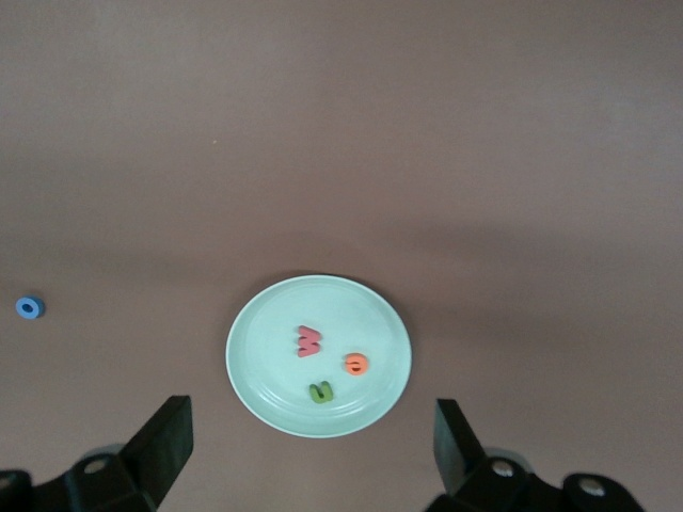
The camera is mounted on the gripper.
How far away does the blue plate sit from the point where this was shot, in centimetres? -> approx. 46.9 cm
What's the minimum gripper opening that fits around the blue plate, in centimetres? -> approx. 19.7 cm
